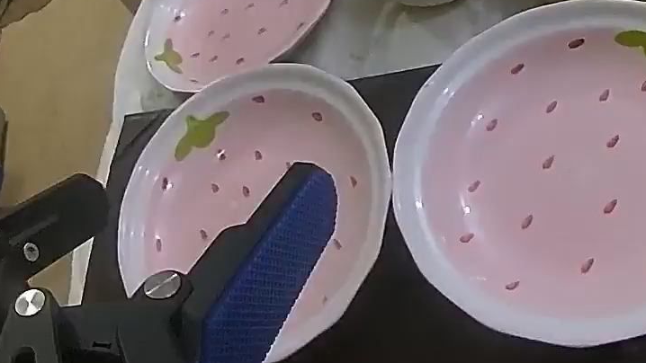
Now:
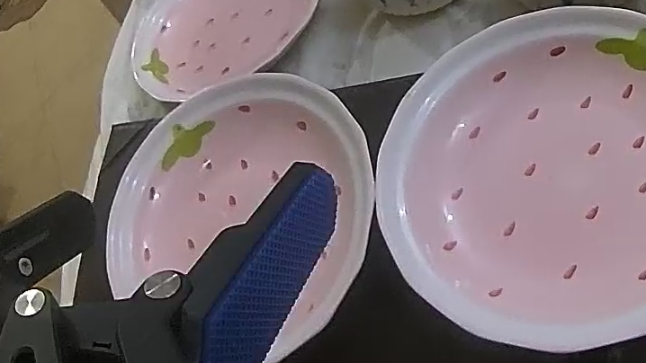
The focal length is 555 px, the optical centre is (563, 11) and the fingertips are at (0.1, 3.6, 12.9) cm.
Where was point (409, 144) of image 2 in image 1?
[426, 136]
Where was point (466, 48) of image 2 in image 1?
[484, 39]
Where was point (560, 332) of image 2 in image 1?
[576, 326]
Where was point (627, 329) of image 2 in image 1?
[644, 323]
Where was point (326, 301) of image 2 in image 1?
[340, 294]
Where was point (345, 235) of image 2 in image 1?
[359, 229]
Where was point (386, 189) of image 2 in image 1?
[403, 181]
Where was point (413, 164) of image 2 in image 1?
[430, 156]
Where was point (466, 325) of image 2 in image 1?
[482, 319]
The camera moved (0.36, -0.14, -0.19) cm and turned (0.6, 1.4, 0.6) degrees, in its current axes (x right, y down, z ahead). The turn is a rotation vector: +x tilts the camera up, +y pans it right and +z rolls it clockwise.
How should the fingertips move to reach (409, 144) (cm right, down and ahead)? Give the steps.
Match in image 1: (426, 136)
Lens distortion: small
Without the rotation = (426, 136) rotated by (-0.6, -1.4, -0.6) degrees = (413, 144)
Shift in x = 413 - 409 = 4 px, too small to triangulate
Depth by eye: about 29.1 cm
Right of the camera: about -8.4 cm
Down from the camera: about 7.3 cm
Offset = (right, down, depth) - fingertips = (-8.4, 7.3, 29.1) - (0.1, 3.6, 12.9) = (-8.5, 3.7, 16.2) cm
Between the fingers? no
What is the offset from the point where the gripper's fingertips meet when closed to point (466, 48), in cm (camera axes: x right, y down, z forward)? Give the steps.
Match in image 1: (484, 39)
Lens distortion: small
Without the rotation = (484, 39) rotated by (-0.6, -1.4, -0.6) degrees = (470, 46)
Shift in x = 470 - 466 = 4 px, too small to triangulate
Depth by eye: about 32.6 cm
Right of the camera = (x - centre x) * depth / focal length = (466 - 563) * 32.6 / 555 = -5.7 cm
Down from the camera = (y - centre y) * depth / focal length = (48 - 11) * 32.6 / 555 = 2.2 cm
Offset = (right, down, depth) - fingertips = (-5.7, 2.2, 32.6) - (0.1, 3.6, 12.9) = (-5.8, -1.4, 19.7) cm
Between the fingers? no
